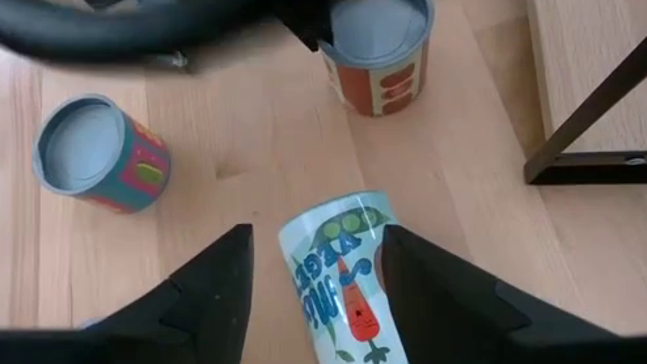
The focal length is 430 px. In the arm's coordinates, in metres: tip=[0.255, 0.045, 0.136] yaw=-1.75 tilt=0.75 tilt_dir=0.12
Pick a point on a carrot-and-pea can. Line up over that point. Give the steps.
Carrot-and-pea can: pixel (343, 295)
Spot straight below the gripper: (357, 284)
Gap right in the image ≈ -0.006 m
Gap up in the image ≈ -0.005 m
Image right, in the arm's axes = (cos(yaw), sin(yaw)) = (cos(-1.75), sin(-1.75)) = (-0.178, -0.984)
Image up, in the arm's axes = (-sin(yaw), cos(yaw)) = (0.984, -0.178)
Move = gap right · image right + gap up · image up = -0.006 · (-0.178, -0.984) + (-0.005) · (0.984, -0.178) = (-0.004, 0.007) m
New position = tip + move = (0.255, 0.045) + (-0.004, 0.007) = (0.251, 0.052) m
Distance to move = √((-0.004)² + 0.007²) = 0.008 m
Already lined up (within 0.02 m)? 0.008 < 0.02, so yes
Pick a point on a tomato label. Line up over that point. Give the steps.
Tomato label: pixel (376, 66)
Spot straight below the gripper: (357, 284)
Gap right in the image ≈ 0.016 m
Gap up in the image ≈ 0.108 m
Image right, in the arm's axes = (cos(yaw), sin(yaw)) = (cos(-1.75), sin(-1.75)) = (-0.178, -0.984)
Image up, in the arm's axes = (-sin(yaw), cos(yaw)) = (0.984, -0.178)
Move = gap right · image right + gap up · image up = 0.016 · (-0.178, -0.984) + 0.108 · (0.984, -0.178) = (0.103, -0.035) m
New position = tip + move = (0.255, 0.045) + (0.103, -0.035) = (0.358, 0.010) m
Distance to move = √(0.103² + (-0.035)²) = 0.109 m
Already lined up (within 0.02 m)? 0.109 ≥ 0.02, so no
